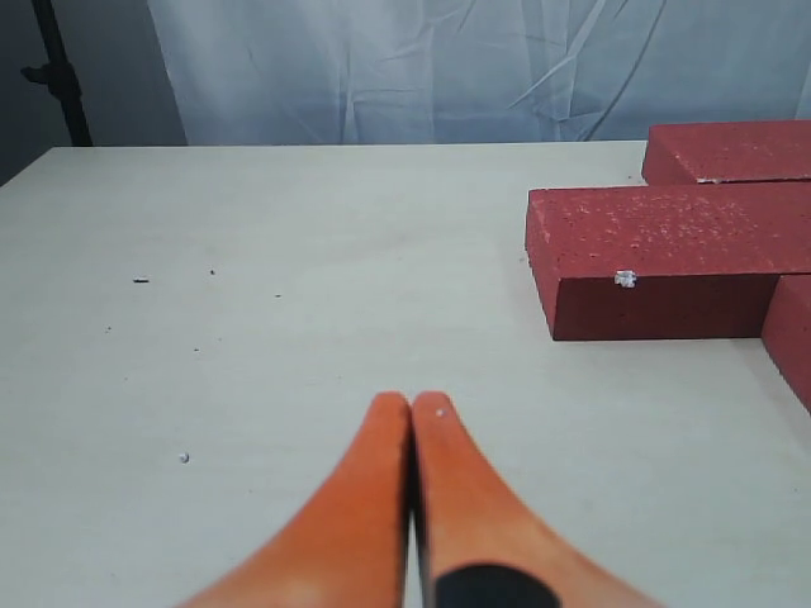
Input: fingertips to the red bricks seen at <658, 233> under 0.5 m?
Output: Yes
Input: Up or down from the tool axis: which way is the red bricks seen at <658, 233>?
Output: Down
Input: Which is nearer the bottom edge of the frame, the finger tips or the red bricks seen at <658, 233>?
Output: The finger tips
